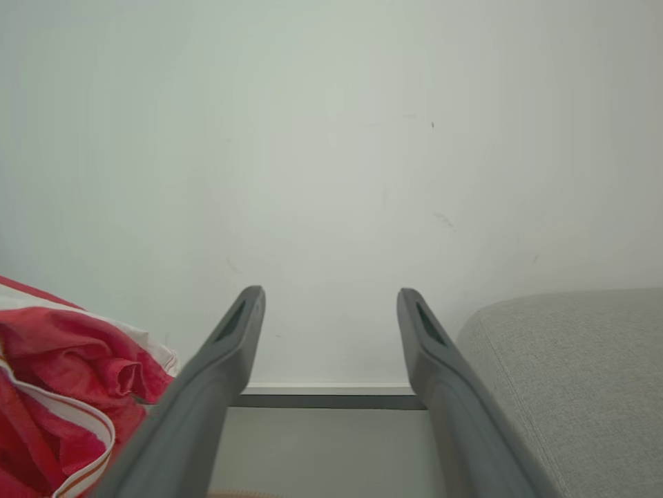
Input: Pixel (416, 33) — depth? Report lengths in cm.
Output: 53.1 cm
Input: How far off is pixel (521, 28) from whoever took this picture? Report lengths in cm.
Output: 50.7 cm
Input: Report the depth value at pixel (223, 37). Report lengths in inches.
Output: 22.6 in
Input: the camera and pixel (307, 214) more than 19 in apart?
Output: yep
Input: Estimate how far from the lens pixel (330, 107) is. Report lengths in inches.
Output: 22.9 in
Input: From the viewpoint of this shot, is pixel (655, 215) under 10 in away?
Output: nope
